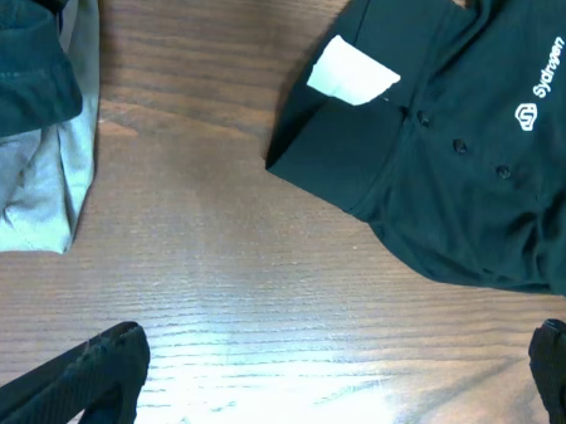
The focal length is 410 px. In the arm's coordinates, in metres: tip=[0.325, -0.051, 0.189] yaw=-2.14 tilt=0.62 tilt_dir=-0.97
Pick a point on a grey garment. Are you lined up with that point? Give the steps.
Grey garment: pixel (38, 223)
Going straight down, the gripper lands at: (263, 274)
Error right in the image ≈ -0.132 m
Error up in the image ≈ 0.033 m
Image right, in the arm's axes = (cos(yaw), sin(yaw)) = (cos(-2.14), sin(-2.14)) = (-0.539, -0.842)
Image up, in the arm's axes = (-sin(yaw), cos(yaw)) = (0.842, -0.539)
Move = error right × image right + error up × image up = -0.132 × (-0.539, -0.842) + 0.033 × (0.842, -0.539) = (0.099, 0.093) m
Target = tip + move = (0.325, -0.051) + (0.099, 0.093) = (0.424, 0.042) m
Length of the move = √(0.099² + 0.093²) = 0.136 m
Lined up (within 0.02 m)? 0.136 ≥ 0.02, so no
